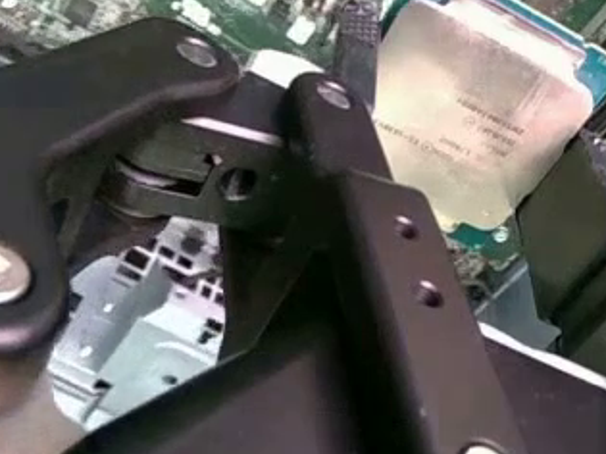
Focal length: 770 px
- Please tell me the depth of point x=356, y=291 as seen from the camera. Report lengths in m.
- 0.08 meters
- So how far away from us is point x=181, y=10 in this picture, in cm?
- 31 centimeters
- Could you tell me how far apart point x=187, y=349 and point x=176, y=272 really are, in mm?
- 86 millimeters
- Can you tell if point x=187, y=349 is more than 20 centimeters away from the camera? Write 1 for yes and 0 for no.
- 1
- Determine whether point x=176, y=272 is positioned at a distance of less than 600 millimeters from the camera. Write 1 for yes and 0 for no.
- 1
